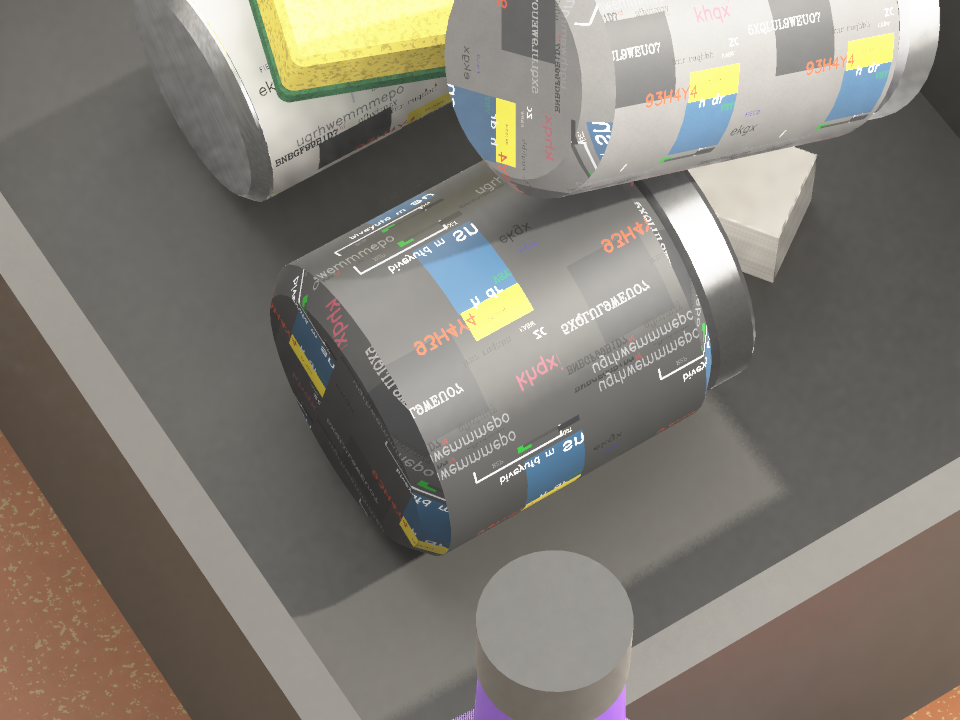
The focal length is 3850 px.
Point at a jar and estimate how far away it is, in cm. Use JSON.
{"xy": [506, 343], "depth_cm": 101.0}
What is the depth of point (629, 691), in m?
0.923
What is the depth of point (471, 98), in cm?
100.0
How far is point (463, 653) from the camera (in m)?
1.057
